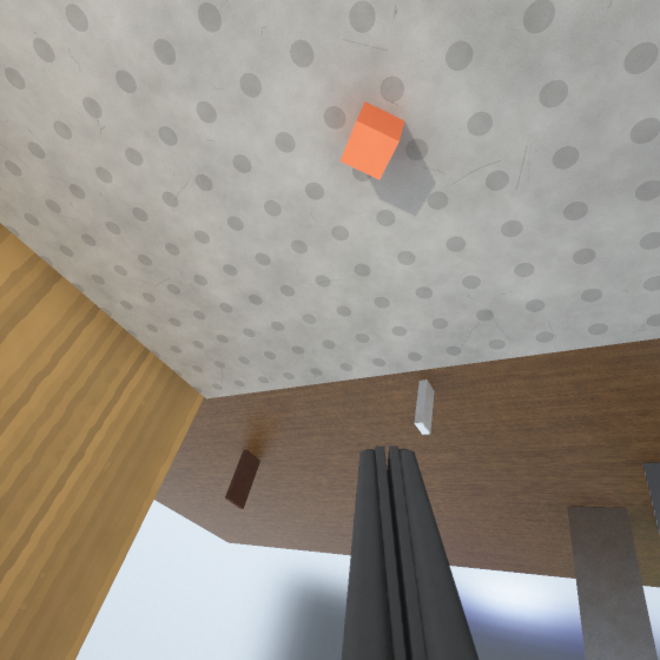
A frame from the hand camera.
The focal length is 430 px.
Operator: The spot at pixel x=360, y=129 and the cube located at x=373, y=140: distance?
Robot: ~1.3 cm
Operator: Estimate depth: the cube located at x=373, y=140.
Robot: ~32.3 cm
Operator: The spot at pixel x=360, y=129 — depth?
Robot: ~31.9 cm
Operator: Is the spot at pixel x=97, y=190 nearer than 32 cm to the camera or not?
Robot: no
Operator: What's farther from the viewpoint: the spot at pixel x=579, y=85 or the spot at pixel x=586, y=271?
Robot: the spot at pixel x=586, y=271
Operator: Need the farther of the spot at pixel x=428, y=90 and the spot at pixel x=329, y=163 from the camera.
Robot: the spot at pixel x=329, y=163
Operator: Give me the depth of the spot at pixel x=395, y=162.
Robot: ~36.8 cm
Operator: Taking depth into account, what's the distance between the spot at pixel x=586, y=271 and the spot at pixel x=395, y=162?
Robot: ~20.7 cm
